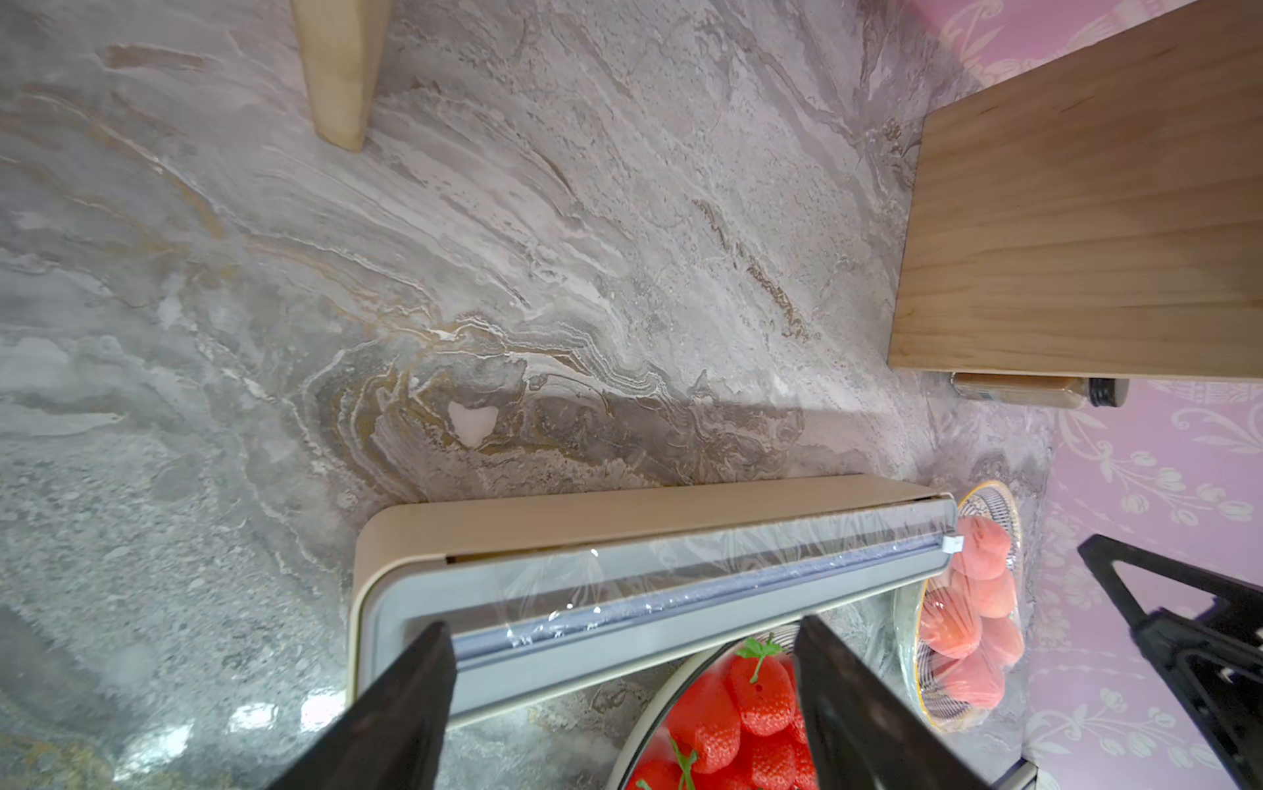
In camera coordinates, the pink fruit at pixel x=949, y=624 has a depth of 35.3 cm.
